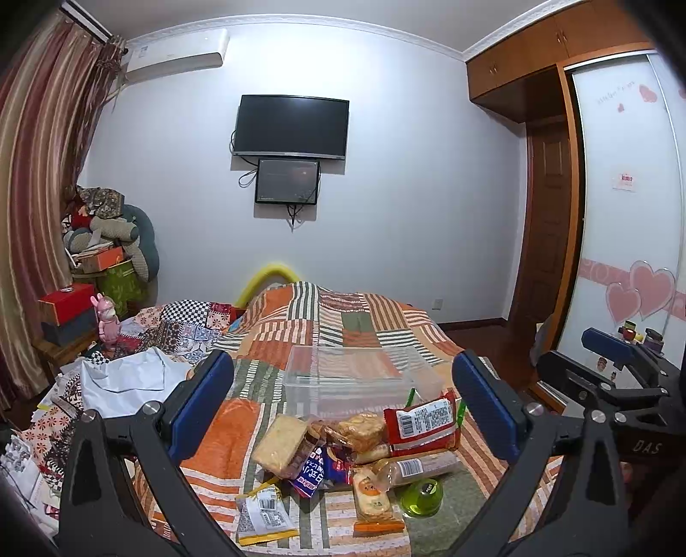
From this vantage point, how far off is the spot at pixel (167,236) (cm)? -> I'd estimate 149.7 centimetres.
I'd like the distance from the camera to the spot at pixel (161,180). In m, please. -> Somewhere near 1.397 metres.
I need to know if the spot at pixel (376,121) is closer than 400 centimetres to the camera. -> yes
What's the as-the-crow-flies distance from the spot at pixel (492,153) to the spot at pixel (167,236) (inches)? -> approx 103.5 inches
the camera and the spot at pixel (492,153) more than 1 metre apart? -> yes
